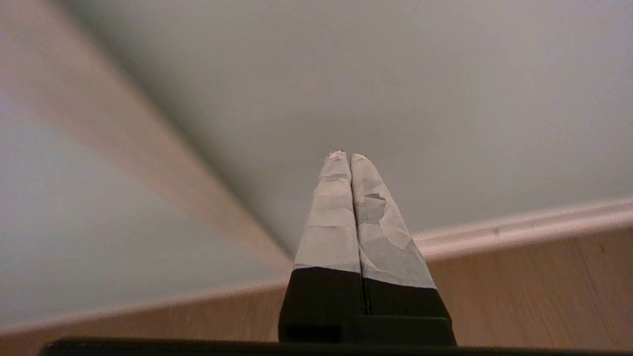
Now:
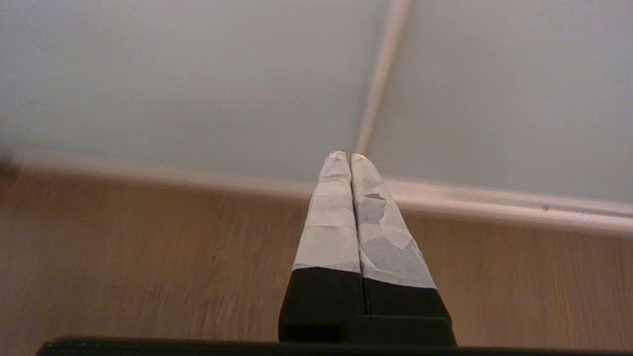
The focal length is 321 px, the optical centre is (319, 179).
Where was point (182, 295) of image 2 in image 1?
out of view
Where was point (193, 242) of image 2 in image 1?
out of view
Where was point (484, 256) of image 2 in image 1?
[453, 294]
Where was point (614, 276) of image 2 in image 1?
[581, 276]
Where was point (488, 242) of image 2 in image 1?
[453, 276]
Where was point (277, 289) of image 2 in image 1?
out of view
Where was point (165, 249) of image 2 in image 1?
out of view
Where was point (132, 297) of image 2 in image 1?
out of view
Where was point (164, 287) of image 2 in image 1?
out of view
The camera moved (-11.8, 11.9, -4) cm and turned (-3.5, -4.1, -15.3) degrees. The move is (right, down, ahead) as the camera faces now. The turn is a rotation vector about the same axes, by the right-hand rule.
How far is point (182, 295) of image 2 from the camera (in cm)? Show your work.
Match in image 1: out of view, so can't triangulate
Depth by eye ≈ 75.8 cm
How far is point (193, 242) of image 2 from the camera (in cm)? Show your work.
Match in image 1: out of view, so can't triangulate
Depth by eye ≈ 80.3 cm
